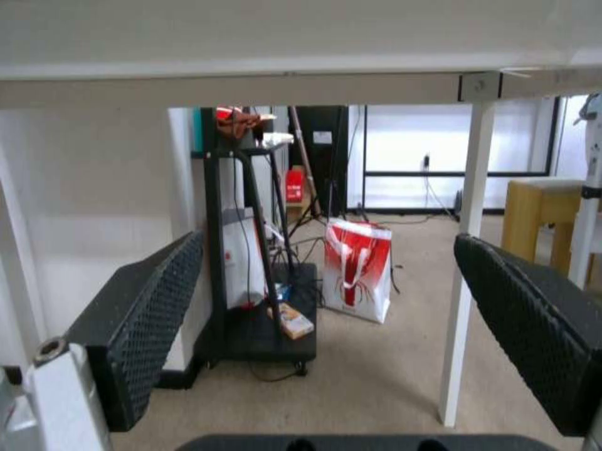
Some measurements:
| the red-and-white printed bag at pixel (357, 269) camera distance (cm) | 133.5 |
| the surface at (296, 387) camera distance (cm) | 103.3 |
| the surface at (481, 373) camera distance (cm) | 107.8 |
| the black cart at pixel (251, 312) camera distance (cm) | 127.0 |
